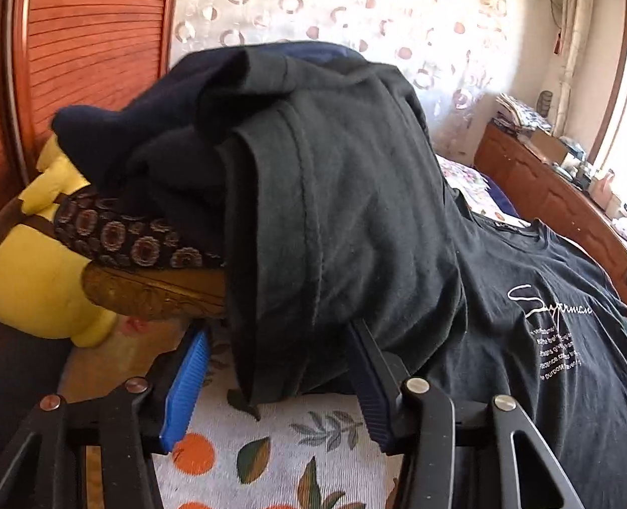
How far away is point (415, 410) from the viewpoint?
71 millimetres

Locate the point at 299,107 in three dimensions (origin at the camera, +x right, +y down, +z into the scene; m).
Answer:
(-0.003, -0.044, 0.087)

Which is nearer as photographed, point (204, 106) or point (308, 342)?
point (204, 106)

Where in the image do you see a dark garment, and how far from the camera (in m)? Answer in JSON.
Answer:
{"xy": [110, 130], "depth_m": 0.112}

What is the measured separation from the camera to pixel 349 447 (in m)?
0.143

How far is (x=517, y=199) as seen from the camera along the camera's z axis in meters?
1.633

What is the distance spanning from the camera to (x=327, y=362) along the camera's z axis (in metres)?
0.121

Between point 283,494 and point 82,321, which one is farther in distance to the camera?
point 82,321

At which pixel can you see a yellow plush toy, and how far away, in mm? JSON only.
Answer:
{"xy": [29, 275], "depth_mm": 269}

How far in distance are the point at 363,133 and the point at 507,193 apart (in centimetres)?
207.8

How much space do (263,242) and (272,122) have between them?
0.034 m

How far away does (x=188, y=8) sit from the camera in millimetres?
1320

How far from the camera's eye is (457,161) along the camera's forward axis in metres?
2.060

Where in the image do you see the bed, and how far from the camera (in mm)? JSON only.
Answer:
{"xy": [285, 491], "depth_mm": 116}

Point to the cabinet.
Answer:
(586, 215)

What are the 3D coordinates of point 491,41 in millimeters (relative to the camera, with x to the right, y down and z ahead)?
(1259, -1406, 1470)

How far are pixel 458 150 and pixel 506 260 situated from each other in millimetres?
2054

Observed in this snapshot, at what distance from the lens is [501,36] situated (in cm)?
143.9

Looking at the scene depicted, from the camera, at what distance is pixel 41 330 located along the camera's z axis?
0.288 metres

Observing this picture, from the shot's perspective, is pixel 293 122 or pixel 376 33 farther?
pixel 376 33

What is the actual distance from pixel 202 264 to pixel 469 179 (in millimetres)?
1484
